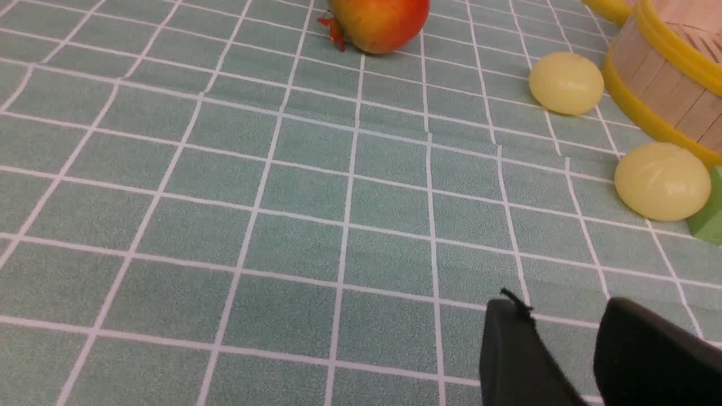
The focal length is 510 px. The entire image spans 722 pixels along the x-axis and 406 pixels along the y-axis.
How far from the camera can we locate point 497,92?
15.51 inches

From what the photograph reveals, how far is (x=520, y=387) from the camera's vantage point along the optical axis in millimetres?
84

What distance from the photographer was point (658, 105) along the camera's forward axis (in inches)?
15.23

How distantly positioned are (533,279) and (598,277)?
0.040m

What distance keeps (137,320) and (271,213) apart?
8.3 cm

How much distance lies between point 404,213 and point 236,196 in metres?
0.092

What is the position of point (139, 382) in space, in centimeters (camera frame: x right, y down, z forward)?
(-8.5, 6.6, 19.5)

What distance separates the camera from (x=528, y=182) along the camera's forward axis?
1.066 ft

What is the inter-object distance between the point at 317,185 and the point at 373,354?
104 mm

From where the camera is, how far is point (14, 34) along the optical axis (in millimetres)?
323

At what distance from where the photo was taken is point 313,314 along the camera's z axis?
23.0 cm

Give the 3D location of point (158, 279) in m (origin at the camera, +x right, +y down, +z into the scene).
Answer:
(-0.091, 0.031, 0.226)

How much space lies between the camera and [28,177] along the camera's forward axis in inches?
9.83

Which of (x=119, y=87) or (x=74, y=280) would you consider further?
(x=119, y=87)

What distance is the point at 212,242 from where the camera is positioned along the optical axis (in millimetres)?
246

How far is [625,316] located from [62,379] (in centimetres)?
19.1

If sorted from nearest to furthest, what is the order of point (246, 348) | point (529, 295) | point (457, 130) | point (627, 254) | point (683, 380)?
point (683, 380), point (246, 348), point (529, 295), point (627, 254), point (457, 130)

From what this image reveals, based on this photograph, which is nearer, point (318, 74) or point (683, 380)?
point (683, 380)

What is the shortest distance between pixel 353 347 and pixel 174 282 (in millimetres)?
84

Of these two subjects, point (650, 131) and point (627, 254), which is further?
point (650, 131)

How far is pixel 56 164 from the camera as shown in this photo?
25.9cm

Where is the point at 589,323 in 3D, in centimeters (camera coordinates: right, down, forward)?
(11.4, 5.8, 25.8)

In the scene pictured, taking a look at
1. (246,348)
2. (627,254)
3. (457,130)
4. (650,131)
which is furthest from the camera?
(650,131)
